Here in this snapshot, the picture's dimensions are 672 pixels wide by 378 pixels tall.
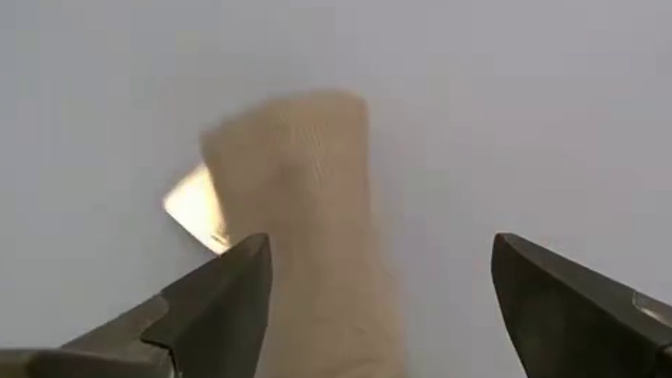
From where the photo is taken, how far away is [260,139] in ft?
0.718

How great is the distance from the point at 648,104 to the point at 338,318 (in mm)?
294

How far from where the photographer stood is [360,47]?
26.2 centimetres

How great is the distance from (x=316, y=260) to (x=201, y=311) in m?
0.148

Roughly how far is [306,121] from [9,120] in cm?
12.7

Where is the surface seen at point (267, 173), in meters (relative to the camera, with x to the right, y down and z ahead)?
(-0.032, -0.007, 0.216)

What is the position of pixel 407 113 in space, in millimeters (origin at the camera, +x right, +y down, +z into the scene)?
(41, -43, 264)

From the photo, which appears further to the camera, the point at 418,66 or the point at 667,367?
the point at 418,66

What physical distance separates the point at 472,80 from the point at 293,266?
165 millimetres

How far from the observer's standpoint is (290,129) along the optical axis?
0.222 m

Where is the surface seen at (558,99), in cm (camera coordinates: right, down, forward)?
(15.1, -6.1, 31.0)

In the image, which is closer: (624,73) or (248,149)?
(248,149)

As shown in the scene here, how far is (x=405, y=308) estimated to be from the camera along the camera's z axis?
23.9cm

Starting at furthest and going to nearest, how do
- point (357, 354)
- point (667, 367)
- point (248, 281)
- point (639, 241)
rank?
point (639, 241) > point (357, 354) > point (248, 281) > point (667, 367)

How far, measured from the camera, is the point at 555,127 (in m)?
0.303

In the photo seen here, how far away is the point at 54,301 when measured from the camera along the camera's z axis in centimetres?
18.5

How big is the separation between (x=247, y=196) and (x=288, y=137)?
0.034m

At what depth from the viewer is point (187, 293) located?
75 mm

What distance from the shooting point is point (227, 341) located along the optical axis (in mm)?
78

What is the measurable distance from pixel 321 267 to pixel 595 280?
14.7 centimetres

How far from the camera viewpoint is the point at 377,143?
0.252 meters

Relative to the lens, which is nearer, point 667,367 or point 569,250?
point 667,367

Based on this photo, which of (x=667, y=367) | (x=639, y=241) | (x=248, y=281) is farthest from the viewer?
(x=639, y=241)
